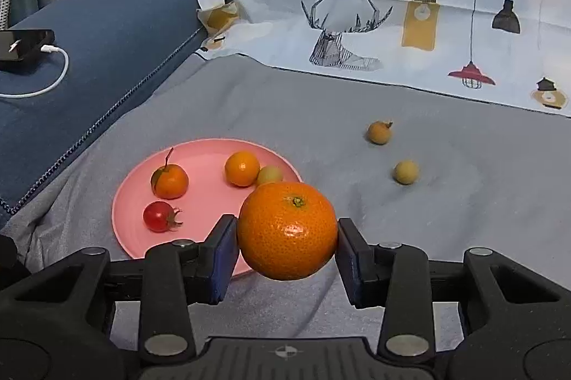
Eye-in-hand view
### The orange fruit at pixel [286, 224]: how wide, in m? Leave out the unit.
0.032

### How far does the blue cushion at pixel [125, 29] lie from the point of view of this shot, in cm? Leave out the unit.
54.8

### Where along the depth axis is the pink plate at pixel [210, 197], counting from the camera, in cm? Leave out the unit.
43.5

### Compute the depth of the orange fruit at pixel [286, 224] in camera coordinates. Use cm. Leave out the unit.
12.5

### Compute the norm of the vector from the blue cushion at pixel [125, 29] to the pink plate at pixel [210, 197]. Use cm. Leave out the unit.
28.9

